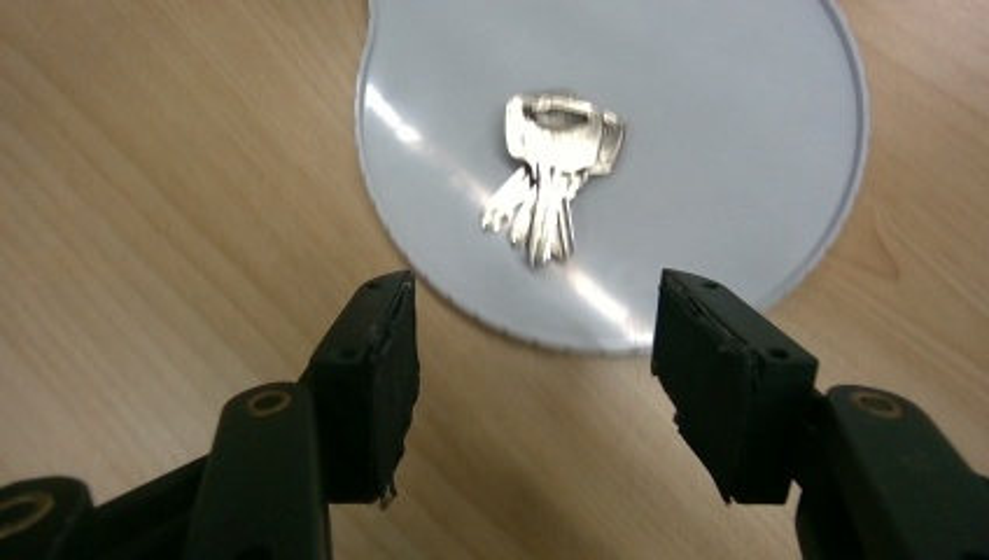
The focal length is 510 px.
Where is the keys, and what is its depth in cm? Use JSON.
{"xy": [553, 171], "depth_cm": 17.1}
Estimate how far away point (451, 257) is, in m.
0.17
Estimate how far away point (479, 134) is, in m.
0.18
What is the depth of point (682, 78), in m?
0.18
